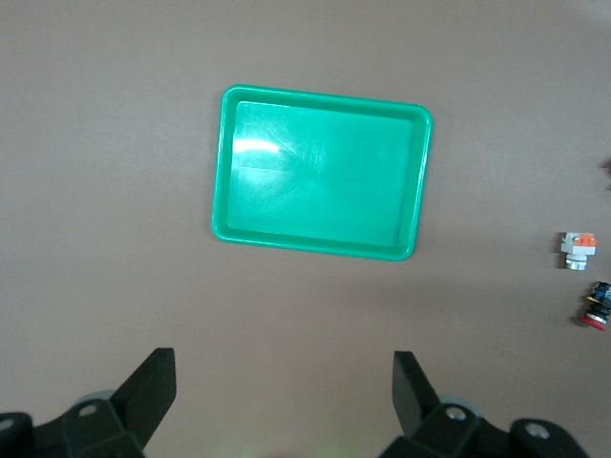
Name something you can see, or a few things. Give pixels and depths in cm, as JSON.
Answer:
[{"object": "orange-faced switch", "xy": [579, 249], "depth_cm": 60.6}, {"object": "green tray", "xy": [321, 172], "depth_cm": 62.0}]

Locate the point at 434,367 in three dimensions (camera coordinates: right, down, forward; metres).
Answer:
(0.229, 0.245, 0.668)

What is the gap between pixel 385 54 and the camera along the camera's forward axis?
1.949 feet

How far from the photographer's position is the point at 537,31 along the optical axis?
58.7 cm

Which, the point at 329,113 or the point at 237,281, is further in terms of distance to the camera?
the point at 237,281

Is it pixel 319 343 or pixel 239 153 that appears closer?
pixel 239 153

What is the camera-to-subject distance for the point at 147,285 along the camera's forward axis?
650 mm

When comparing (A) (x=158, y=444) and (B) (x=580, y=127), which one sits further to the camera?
(A) (x=158, y=444)

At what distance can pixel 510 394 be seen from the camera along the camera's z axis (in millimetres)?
675

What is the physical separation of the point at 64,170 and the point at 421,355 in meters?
0.70

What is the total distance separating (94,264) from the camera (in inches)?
25.42

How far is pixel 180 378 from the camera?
675 mm

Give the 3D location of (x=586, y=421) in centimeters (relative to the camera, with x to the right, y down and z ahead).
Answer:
(51.5, 34.9, 68.1)

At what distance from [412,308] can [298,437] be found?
1.064 feet

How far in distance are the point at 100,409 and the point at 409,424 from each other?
0.318 feet

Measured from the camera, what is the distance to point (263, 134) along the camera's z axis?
612 mm

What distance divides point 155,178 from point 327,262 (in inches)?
12.86

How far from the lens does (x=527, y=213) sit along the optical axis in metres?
0.63
